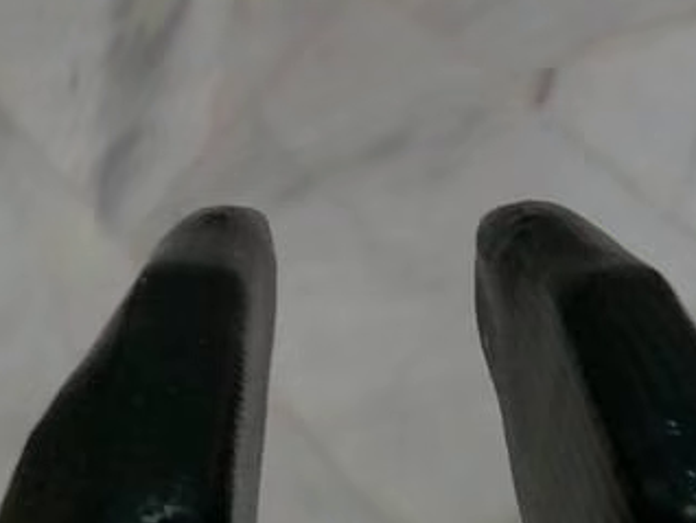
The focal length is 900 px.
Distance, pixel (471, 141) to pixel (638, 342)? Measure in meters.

0.663 m

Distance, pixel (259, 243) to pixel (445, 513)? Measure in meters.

0.648 m

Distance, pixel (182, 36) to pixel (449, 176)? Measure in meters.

0.282 m

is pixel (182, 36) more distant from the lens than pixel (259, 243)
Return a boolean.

True

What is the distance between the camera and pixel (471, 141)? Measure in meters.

0.717 m

